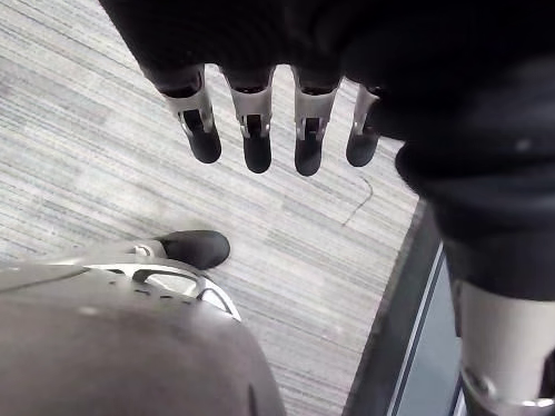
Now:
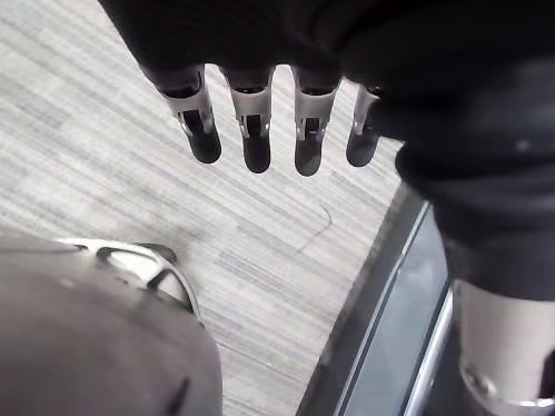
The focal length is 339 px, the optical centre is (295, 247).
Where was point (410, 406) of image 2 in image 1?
hidden
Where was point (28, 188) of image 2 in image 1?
[83, 186]
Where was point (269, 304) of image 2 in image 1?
[319, 279]
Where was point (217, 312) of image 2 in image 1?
[271, 290]
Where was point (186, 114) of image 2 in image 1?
on the gripper
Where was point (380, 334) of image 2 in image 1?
[437, 297]
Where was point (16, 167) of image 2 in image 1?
[68, 166]
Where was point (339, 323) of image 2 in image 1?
[388, 291]
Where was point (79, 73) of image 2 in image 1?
[116, 67]
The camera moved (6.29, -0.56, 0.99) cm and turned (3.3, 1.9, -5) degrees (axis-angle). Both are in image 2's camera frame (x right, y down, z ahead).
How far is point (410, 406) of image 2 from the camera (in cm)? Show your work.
In image 1: hidden, so can't triangulate
Depth by eye ~ 50.6 cm
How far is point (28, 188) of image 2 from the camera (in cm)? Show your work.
In image 1: (83, 186)
Lens distortion: small
Without the rotation = (83, 186) rotated by (-3.3, -1.9, 5) degrees = (75, 186)
Disparity in x = 75 - 28 = 47 px
Pixels from centre = 75 - 295 = -220 px
Depth = (focal length * move right - pixels from centre * move ahead) / disparity = (339 * 6.29 - (-220) * 0.99) / 47 = (2132.31 - (-217.8)) / 47 = 2350.11 / 47 = 50.0 cm
